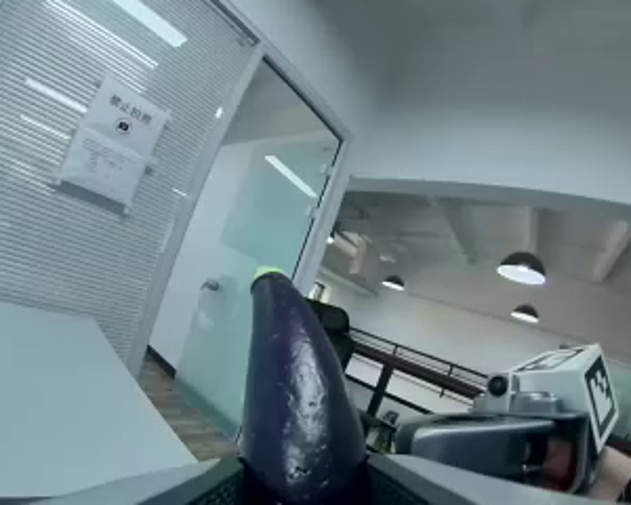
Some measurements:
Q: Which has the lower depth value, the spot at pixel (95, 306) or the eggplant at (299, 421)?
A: I'd say the eggplant at (299, 421).
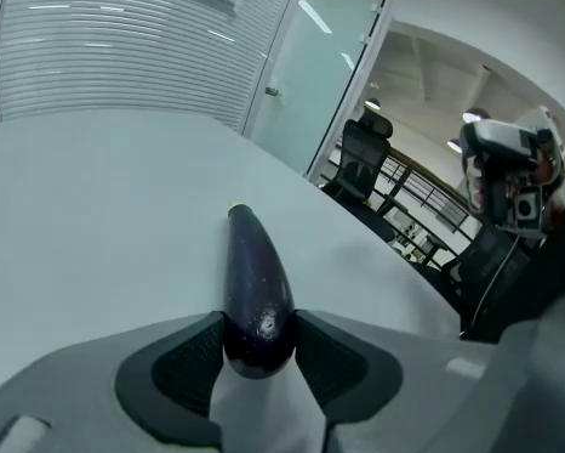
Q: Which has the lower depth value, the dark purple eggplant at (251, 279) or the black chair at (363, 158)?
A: I'd say the dark purple eggplant.
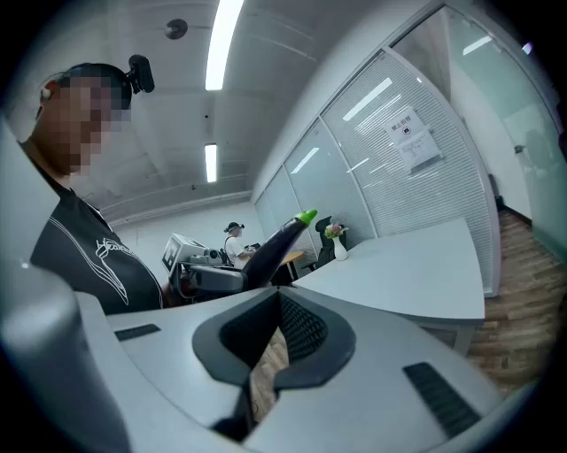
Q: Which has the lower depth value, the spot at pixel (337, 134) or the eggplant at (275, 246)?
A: I'd say the eggplant at (275, 246).
